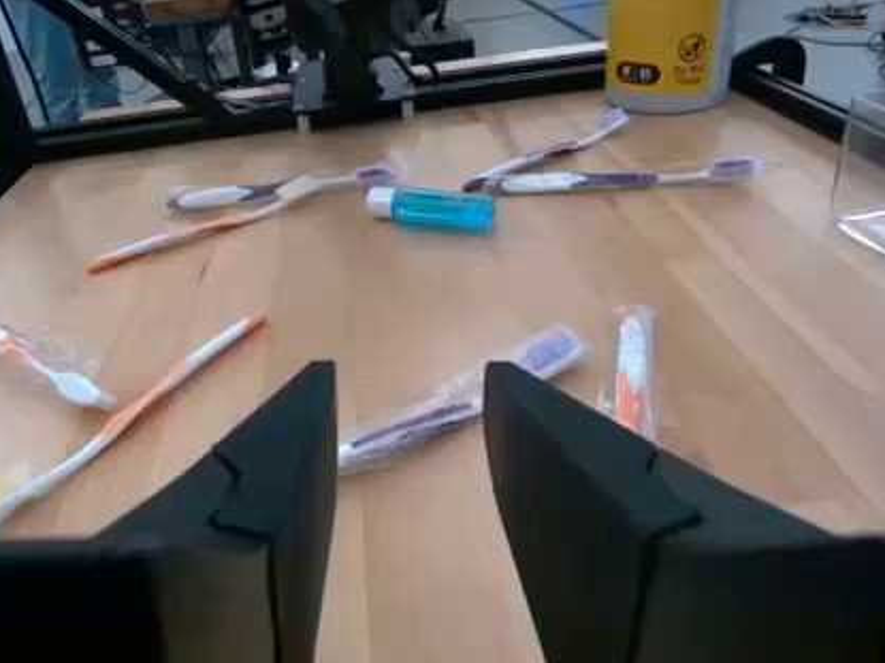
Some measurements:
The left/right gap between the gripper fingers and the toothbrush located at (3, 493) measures 168 mm left.
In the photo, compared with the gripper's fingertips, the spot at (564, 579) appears lower.
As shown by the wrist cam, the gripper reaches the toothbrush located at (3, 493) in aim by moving down.
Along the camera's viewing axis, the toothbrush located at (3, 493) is 310 mm out.
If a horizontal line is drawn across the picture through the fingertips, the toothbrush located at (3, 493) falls below it.
